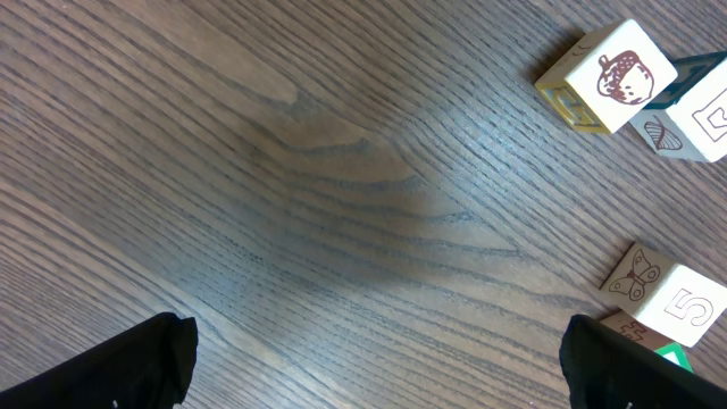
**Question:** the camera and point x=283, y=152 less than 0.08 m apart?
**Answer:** No

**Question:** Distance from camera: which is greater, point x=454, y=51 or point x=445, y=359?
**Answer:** Point x=445, y=359

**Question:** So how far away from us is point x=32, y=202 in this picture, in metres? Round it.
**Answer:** 0.19 m

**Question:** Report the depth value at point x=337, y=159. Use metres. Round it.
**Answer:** 0.18 m

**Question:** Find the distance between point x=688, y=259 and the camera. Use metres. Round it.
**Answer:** 0.19 m

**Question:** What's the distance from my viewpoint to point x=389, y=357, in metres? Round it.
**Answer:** 0.20 m

